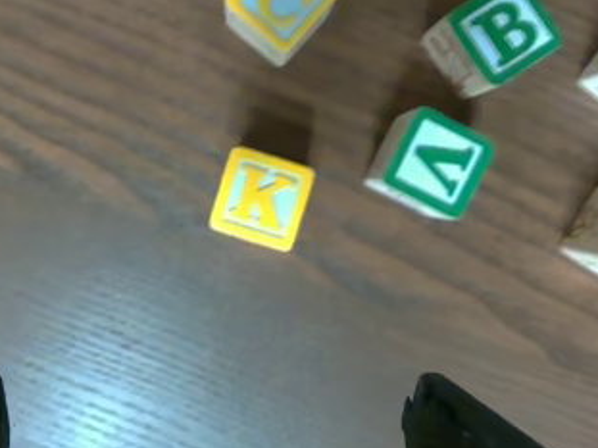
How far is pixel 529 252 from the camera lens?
10.22 inches

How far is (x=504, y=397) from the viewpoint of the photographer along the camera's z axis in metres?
0.26

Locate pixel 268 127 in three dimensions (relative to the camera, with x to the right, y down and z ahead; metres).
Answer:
(-0.013, -0.038, 0.247)

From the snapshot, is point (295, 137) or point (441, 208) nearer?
point (441, 208)

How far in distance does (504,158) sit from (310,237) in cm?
8.1

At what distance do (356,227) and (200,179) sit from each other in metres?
0.06

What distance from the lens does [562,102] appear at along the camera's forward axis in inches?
10.13

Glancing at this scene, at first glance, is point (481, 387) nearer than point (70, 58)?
No

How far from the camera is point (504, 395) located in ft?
0.86

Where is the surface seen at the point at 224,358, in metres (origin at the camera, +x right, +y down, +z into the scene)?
(-0.031, 0.053, 0.251)

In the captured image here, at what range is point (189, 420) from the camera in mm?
251

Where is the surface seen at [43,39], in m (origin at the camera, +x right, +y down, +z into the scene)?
(-0.103, -0.075, 0.236)

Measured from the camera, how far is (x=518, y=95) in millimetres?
256

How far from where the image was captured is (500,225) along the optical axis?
258mm

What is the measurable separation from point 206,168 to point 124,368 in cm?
8.7

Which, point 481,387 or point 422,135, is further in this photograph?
point 481,387

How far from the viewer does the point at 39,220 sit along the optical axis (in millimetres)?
240

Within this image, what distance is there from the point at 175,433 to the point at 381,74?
0.17 m

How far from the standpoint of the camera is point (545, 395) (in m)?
0.26

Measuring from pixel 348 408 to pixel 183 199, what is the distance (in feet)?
0.35

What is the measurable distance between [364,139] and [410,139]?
3.2 cm
